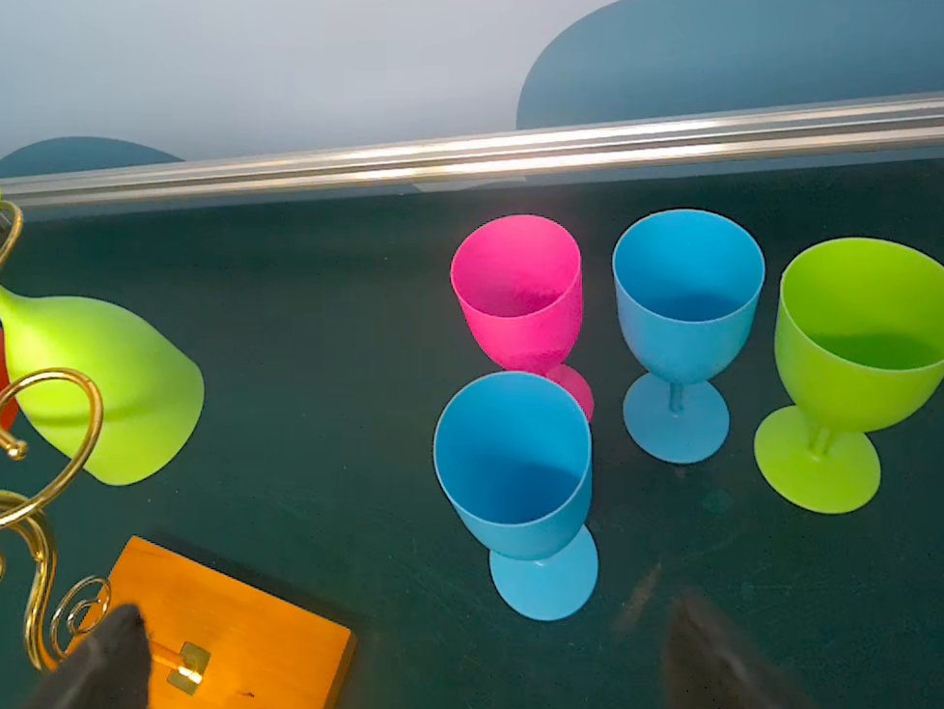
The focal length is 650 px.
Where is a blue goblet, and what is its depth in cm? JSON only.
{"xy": [686, 258], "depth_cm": 43.0}
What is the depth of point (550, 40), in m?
0.597
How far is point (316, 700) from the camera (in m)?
0.428
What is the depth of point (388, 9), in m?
0.605
